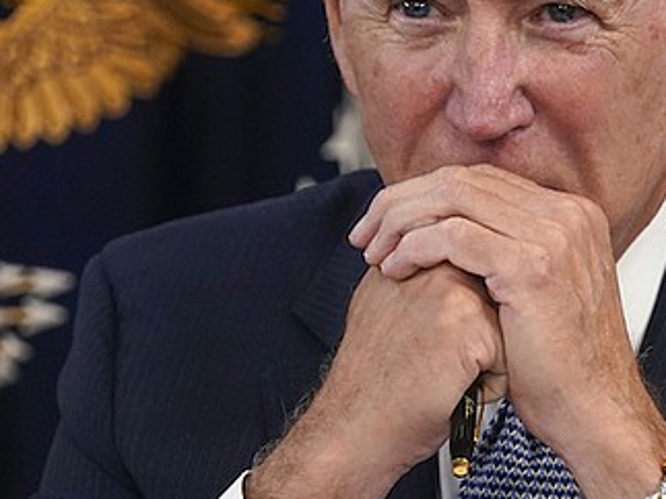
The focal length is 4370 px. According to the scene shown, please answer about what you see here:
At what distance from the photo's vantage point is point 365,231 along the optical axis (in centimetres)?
340

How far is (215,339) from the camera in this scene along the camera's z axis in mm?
3943

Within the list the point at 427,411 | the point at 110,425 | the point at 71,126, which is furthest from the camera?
the point at 71,126

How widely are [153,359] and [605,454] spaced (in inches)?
30.3

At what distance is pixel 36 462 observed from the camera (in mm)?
5727

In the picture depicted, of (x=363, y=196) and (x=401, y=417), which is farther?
(x=363, y=196)

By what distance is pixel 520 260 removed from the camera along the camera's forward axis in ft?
10.7

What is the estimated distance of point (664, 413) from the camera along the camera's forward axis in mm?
3650

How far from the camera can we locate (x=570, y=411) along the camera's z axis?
3249 millimetres

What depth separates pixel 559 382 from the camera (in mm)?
3255

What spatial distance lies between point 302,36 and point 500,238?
250cm

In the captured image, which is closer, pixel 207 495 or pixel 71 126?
pixel 207 495

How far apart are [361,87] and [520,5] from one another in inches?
8.7

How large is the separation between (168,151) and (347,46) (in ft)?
7.58

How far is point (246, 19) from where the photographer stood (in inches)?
226

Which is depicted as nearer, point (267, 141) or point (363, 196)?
point (363, 196)

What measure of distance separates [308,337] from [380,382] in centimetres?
63

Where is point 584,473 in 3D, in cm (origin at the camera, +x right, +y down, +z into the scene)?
(19, 17, 325)

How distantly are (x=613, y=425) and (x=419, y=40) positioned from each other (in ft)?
1.21

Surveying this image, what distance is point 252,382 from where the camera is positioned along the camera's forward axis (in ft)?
12.7

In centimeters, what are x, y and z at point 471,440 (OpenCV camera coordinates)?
(11, 15, 339)

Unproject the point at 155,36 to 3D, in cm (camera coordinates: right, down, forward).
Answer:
(-23, -28, 569)

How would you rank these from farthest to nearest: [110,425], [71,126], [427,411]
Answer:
1. [71,126]
2. [110,425]
3. [427,411]
